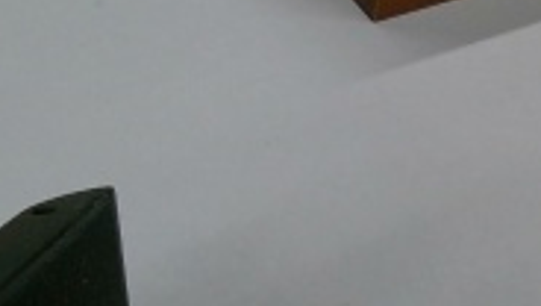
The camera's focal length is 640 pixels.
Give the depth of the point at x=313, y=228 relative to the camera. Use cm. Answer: 16.6 cm.
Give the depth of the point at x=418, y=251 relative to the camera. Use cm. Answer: 16.2 cm.
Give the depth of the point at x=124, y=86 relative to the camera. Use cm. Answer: 19.7 cm.
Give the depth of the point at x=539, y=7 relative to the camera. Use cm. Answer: 22.5 cm.
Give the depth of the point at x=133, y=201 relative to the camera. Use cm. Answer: 17.1 cm.
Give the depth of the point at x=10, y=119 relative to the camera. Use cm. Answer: 18.8 cm.
